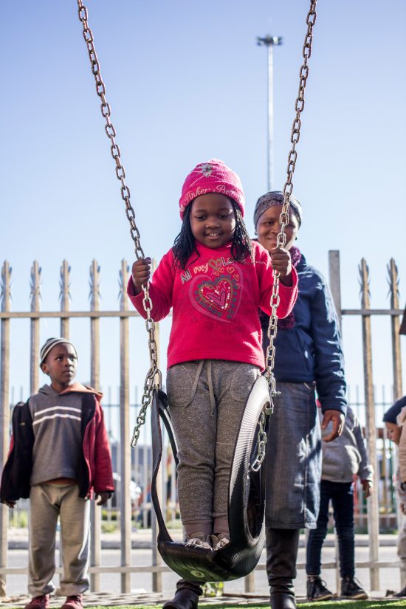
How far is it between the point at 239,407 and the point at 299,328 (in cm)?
92

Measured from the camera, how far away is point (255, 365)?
3.63m

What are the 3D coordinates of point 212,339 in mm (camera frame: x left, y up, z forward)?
(-41, -144, 3570)

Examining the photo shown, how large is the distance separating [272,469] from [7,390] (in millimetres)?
3412

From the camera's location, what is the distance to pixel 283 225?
11.4ft

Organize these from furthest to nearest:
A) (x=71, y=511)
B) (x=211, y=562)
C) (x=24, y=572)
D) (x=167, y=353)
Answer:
(x=24, y=572), (x=71, y=511), (x=167, y=353), (x=211, y=562)

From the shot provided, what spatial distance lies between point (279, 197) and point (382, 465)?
10.4 m

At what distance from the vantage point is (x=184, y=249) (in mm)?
3781

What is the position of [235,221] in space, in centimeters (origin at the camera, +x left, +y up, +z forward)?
(-14, 36, 377)

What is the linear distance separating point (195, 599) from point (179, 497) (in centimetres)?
45

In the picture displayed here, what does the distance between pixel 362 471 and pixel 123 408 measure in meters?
1.90

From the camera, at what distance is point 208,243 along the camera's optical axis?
3.73m

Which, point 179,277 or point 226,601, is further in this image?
point 226,601

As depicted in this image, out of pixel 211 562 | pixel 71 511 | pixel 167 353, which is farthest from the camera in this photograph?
pixel 71 511

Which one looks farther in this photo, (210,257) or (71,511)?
(71,511)

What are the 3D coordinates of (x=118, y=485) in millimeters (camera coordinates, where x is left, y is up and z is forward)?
(1596, -3416, 16234)

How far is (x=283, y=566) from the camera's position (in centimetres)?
385

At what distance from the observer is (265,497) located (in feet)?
12.4

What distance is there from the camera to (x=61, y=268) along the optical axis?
6949 mm

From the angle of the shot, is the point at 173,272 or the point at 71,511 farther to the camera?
the point at 71,511

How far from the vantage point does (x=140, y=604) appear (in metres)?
5.59

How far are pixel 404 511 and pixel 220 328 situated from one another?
10.0 ft

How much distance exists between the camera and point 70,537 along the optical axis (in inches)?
213
